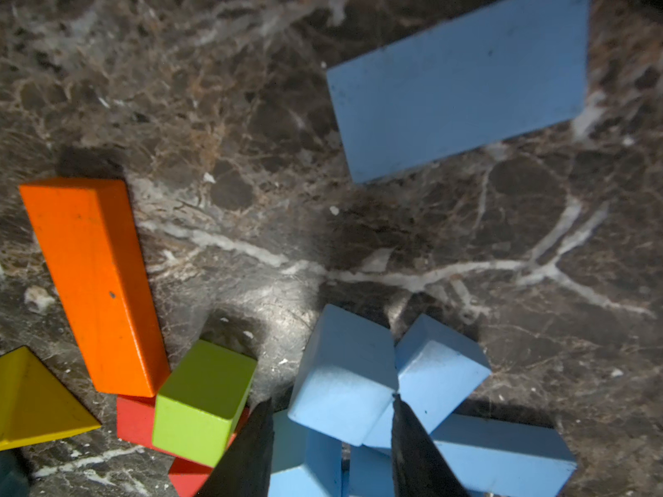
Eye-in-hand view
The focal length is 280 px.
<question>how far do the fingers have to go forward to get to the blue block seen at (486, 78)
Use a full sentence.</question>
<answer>The axial distance from the jaws to the blue block seen at (486, 78) is 0.019 m.</answer>
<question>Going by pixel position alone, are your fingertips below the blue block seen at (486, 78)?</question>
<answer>Yes.</answer>
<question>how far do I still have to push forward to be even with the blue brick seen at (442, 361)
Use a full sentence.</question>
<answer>For the fingertips to be even with the blue brick seen at (442, 361), the arm must advance 0.014 m.</answer>
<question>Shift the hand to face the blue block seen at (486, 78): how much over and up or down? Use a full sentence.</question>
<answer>The end effector points straight at the blue block seen at (486, 78) after shifting 0.039 m right and 0.094 m up.</answer>
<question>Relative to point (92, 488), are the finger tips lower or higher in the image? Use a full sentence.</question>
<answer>In the image, the finger tips appear higher than point (92, 488).</answer>
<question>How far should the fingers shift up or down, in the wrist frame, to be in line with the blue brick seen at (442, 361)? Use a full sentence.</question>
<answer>Viewed through the wrist-mounted camera, the blue brick seen at (442, 361) is displaced vertically from the gripper's boresight by 0.009 m up.</answer>
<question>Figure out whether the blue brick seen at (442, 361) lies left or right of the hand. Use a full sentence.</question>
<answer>With the gripper as reference, the blue brick seen at (442, 361) sits to the right.</answer>
